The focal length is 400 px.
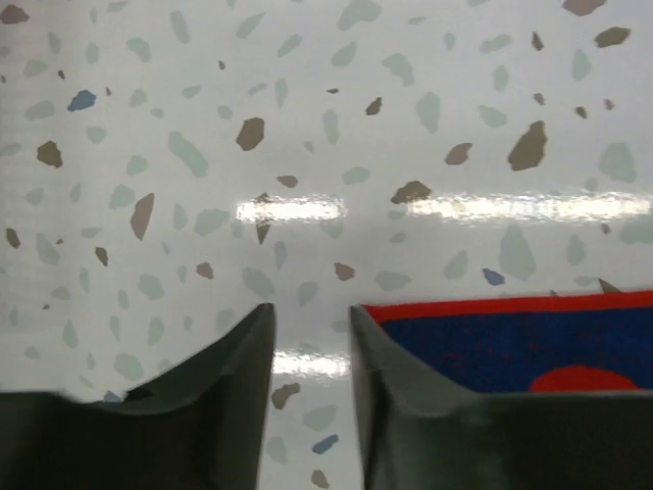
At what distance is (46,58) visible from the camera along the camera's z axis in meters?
0.24

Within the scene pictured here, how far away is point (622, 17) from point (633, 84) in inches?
1.19

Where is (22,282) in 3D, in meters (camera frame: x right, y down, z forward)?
(-0.195, 0.021, 0.247)

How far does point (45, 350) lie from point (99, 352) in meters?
0.04

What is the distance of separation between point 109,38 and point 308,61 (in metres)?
0.12

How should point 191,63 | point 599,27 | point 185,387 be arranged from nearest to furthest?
point 185,387
point 599,27
point 191,63

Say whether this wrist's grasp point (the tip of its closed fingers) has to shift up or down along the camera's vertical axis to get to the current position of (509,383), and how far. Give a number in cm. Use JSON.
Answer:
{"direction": "down", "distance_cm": 4.0}

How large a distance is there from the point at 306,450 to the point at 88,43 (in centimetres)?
26.6

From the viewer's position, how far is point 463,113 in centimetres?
19.3

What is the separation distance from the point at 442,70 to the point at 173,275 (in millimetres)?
180

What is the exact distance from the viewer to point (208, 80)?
0.22 m

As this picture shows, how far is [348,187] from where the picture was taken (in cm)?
20.5

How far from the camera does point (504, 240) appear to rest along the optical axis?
19.1 centimetres

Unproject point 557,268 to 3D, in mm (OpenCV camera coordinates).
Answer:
(106, 10, 187)

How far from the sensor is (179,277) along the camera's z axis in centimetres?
22.6

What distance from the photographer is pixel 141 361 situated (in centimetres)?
23.2

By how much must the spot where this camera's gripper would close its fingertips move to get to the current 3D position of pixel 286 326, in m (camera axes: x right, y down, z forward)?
(-0.017, 0.017, 0.066)

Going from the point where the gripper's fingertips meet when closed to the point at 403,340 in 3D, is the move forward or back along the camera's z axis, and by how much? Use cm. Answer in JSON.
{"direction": "forward", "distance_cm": 5.1}

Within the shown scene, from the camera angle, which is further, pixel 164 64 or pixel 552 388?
pixel 164 64

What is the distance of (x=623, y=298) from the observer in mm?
181

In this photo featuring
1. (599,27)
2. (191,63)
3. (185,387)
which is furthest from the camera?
(191,63)

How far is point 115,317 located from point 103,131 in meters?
0.11

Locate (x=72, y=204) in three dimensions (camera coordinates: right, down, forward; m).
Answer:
(-0.157, -0.026, 0.238)

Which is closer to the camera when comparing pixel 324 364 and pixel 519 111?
pixel 519 111

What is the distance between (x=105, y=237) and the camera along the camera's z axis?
234 millimetres

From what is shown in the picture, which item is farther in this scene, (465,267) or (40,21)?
(40,21)

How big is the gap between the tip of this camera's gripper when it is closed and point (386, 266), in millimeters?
66
